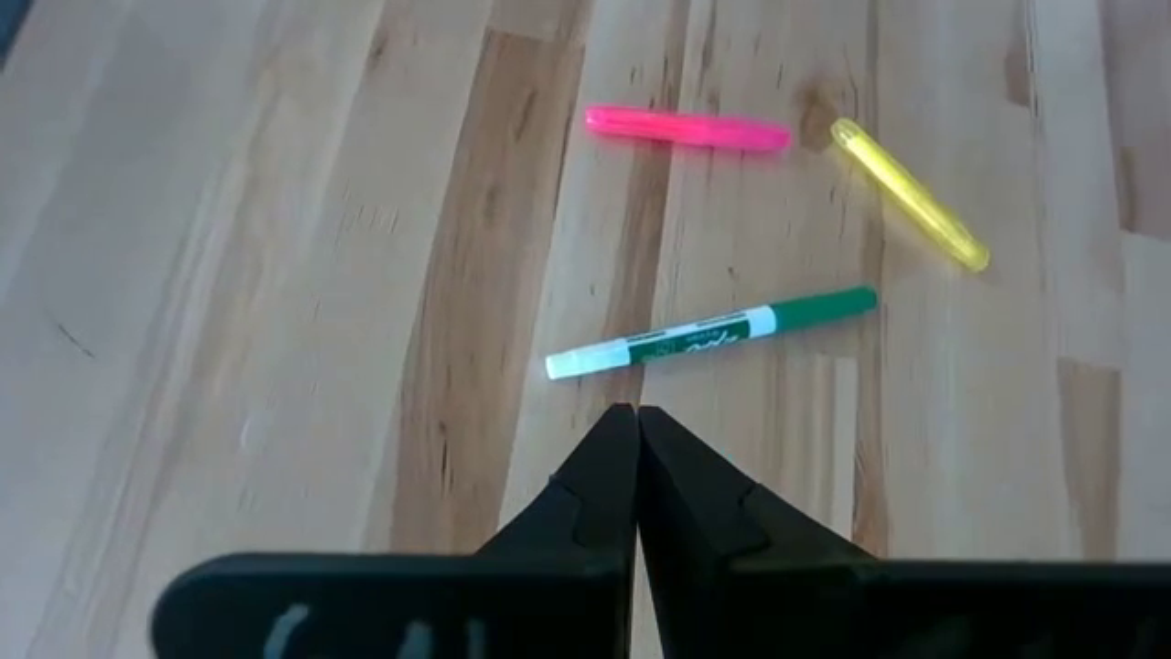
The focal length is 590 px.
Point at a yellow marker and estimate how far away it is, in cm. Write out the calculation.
Location: (941, 226)
Opposite edges: (837, 121), (983, 267)
Span in pixels = √((983 − 837)² + (267 − 121)²) = 206 px
Real span ≈ 8.9 cm
Distance from the camera = focal length × real span ÷ span in pixels = 590 × 8.9 ÷ 206 = 25.5 cm
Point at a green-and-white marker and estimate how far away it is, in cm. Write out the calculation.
Location: (815, 310)
Opposite edges: (548, 367), (877, 296)
Span in pixels = √((877 − 548)² + (367 − 296)²) = 337 px
Real span ≈ 13.7 cm
Distance from the camera = focal length × real span ÷ span in pixels = 590 × 13.7 ÷ 337 = 24.0 cm
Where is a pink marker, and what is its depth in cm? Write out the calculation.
Location: (632, 121)
Opposite edges: (585, 118), (789, 139)
Span in pixels = √((789 − 585)² + (139 − 118)²) = 205 px
Real span ≈ 8.8 cm
Distance from the camera = focal length × real span ÷ span in pixels = 590 × 8.8 ÷ 205 = 25.3 cm
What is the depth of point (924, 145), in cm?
27.3
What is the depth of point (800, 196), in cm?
25.6
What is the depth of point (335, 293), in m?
0.215
